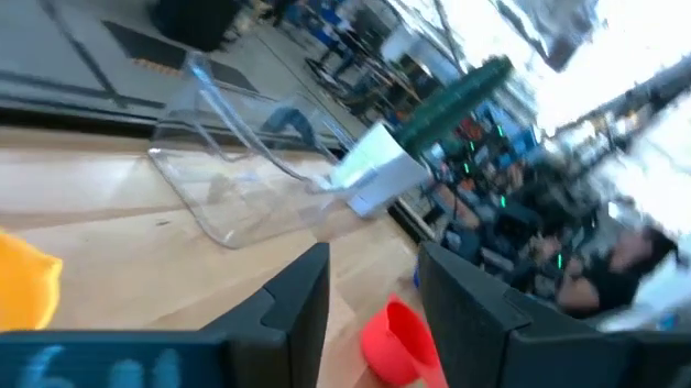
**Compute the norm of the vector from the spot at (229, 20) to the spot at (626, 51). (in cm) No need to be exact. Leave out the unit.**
422

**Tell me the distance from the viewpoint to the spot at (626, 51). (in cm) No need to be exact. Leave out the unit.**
386

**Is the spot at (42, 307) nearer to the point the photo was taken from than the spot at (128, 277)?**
yes

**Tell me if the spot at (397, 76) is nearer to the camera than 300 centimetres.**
no

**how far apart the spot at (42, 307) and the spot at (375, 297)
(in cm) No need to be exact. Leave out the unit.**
37

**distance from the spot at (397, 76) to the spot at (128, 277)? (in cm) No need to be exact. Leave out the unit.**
523

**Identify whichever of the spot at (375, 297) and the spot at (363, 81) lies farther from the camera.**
spot at (363, 81)

